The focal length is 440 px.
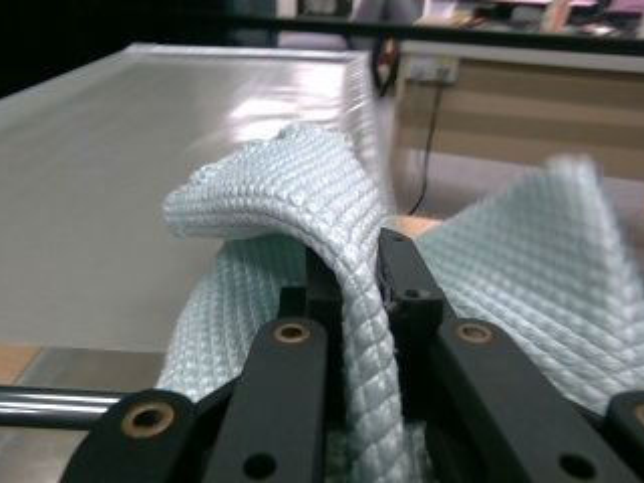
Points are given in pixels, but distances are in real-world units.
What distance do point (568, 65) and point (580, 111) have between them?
0.158 metres

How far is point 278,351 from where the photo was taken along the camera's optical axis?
0.221 feet

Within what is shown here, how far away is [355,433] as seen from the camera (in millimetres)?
69

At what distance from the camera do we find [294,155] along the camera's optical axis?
12.0 centimetres

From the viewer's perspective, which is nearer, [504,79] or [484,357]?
[484,357]

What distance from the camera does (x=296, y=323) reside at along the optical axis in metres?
0.074

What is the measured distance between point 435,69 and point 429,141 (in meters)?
0.250

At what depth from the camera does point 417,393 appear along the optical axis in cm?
7.8

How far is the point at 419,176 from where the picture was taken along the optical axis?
5.545ft

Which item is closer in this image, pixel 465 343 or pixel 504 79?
pixel 465 343

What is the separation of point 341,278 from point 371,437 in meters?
0.027

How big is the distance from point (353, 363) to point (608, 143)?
171.6 cm

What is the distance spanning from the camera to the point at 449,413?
6.8cm

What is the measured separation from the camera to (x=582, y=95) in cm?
140.5

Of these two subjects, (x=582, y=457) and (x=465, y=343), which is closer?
(x=582, y=457)

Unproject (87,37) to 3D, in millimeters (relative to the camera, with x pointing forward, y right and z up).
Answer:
(1286, -695, 607)

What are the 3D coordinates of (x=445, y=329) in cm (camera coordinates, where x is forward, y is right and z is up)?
(7.2, 2.0, -1.4)
